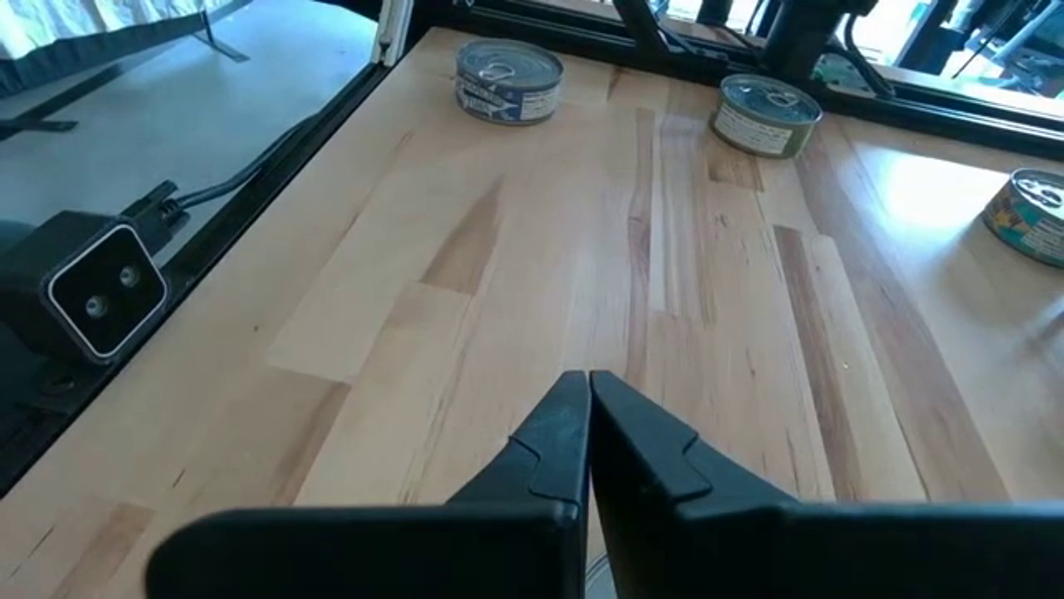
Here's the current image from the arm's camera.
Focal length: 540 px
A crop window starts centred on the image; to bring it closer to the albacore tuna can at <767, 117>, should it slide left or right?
right
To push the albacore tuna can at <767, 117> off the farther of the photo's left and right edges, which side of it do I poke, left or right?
right
